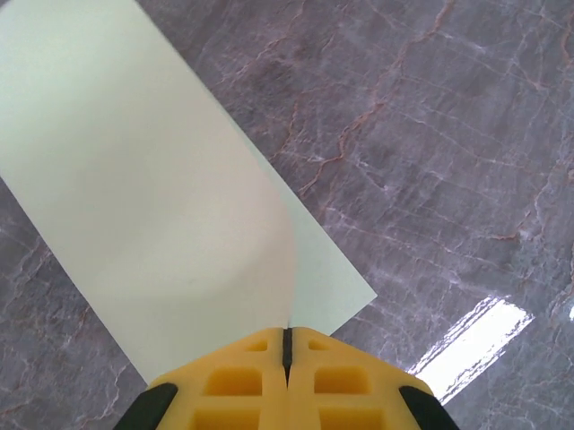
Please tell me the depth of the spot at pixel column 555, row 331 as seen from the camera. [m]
0.139 meters

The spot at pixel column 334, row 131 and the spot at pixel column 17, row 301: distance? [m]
0.154 meters

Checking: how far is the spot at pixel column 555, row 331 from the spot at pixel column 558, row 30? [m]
0.133 meters

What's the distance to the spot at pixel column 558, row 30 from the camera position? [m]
0.159 meters

